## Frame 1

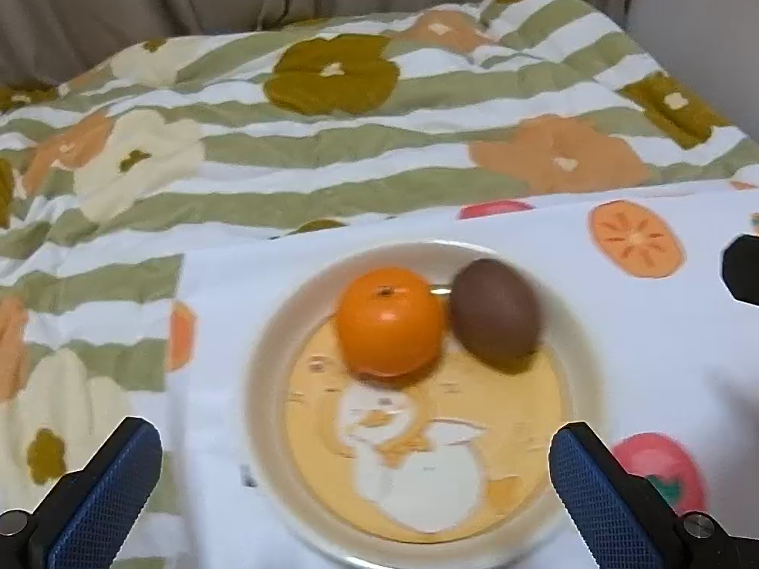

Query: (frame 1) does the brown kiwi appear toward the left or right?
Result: Right
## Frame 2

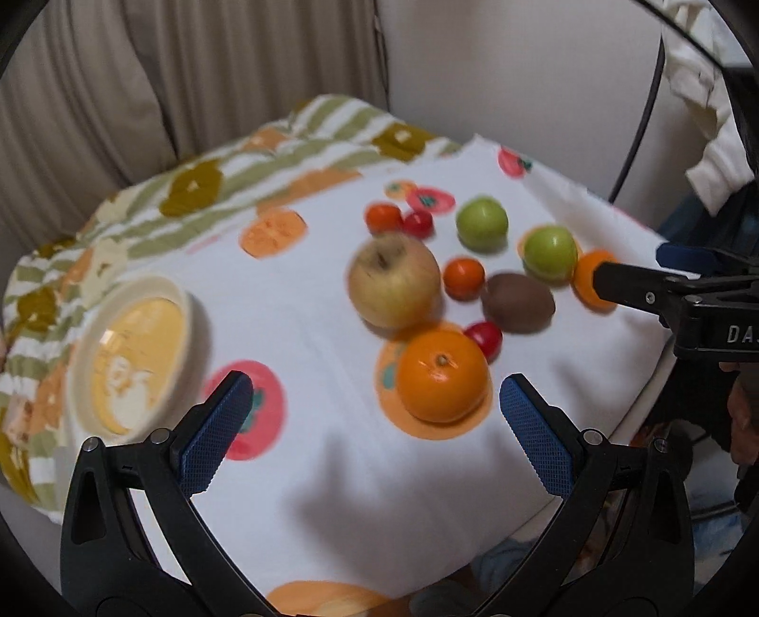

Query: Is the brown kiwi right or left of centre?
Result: Right
